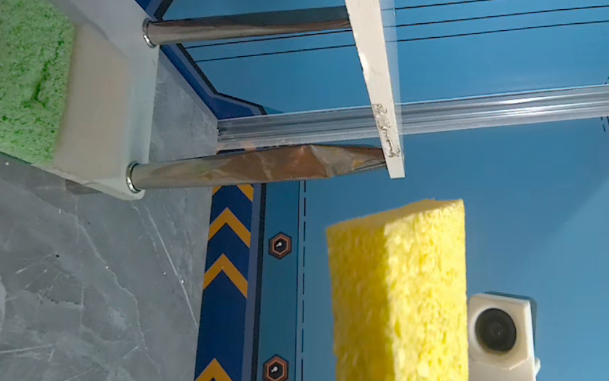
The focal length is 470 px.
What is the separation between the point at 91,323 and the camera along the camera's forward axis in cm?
57.7

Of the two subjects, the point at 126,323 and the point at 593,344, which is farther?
the point at 593,344

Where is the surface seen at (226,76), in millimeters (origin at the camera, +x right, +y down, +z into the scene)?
(-126, -186, 848)

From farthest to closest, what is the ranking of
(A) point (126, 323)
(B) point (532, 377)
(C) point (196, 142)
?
(C) point (196, 142) → (A) point (126, 323) → (B) point (532, 377)

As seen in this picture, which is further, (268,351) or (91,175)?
(268,351)

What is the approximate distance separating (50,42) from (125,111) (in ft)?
0.296

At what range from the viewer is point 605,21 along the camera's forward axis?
2.119ft

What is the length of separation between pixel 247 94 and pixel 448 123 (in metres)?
0.381

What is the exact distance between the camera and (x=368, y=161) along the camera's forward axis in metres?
0.478

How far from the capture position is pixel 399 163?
434 mm

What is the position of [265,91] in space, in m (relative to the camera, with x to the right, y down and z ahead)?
(-0.065, -0.171, 0.885)

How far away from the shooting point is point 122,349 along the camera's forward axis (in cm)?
62.4

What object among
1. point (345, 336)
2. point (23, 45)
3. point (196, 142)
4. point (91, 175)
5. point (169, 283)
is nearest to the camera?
point (345, 336)

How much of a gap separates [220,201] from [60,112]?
555 millimetres

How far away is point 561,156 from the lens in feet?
2.670

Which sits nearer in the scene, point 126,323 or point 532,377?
point 532,377

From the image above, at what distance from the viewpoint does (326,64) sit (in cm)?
79.5

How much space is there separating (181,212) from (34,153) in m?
0.397

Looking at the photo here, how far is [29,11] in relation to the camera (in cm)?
38.7

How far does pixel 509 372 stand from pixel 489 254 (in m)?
0.613

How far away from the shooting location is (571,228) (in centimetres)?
77.1

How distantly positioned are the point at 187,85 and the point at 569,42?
25.26 inches

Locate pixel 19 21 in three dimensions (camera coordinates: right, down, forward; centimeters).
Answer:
(-19.8, -11.5, 37.9)
